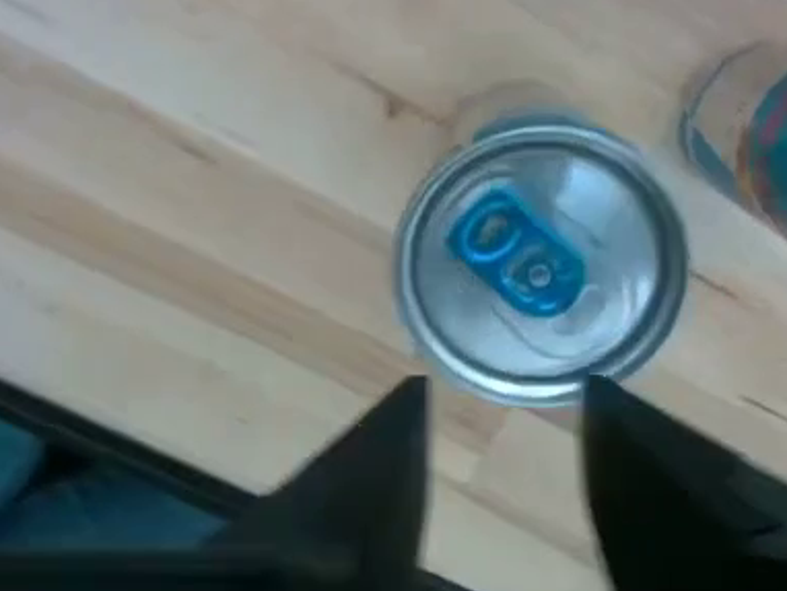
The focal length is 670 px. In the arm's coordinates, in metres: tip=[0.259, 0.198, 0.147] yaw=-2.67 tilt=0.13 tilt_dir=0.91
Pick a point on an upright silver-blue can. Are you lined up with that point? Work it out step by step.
Upright silver-blue can: pixel (542, 268)
Where the gripper would land: (519, 354)
Error right in the image ≈ 0.002 m
Error up in the image ≈ 0.018 m
Image right, in the arm's axes = (cos(yaw), sin(yaw)) = (cos(-2.67), sin(-2.67)) = (-0.891, -0.454)
Image up, in the arm's axes = (-sin(yaw), cos(yaw)) = (0.454, -0.891)
Move = error right * image right + error up * image up = 0.002 * (-0.891, -0.454) + 0.018 * (0.454, -0.891) = (0.006, -0.017) m
Goal = tip + move = (0.259, 0.198) + (0.006, -0.017) = (0.265, 0.181) m
Length of the move = sqrt(0.006^2 + (-0.017)^2) = 0.018 m
Lined up (within 0.02 m)? 0.018 < 0.02, so yes
